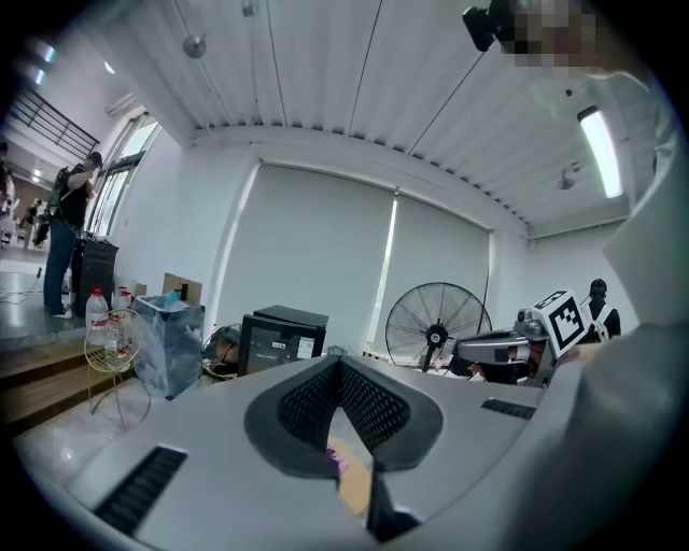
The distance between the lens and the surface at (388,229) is 182.1 cm.
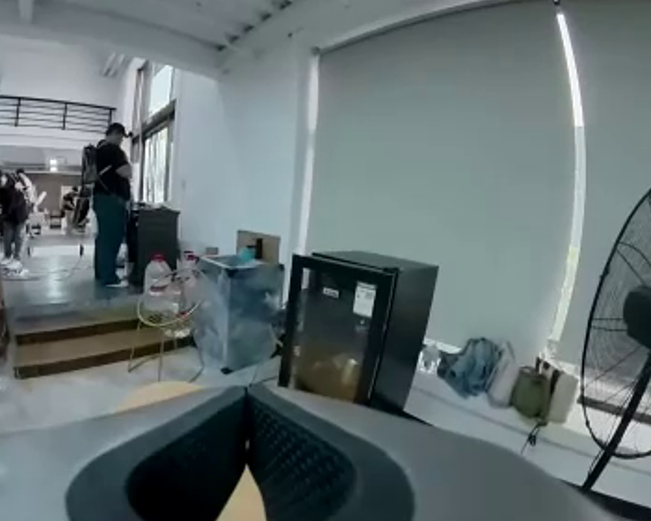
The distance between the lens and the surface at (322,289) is 101.8 cm.
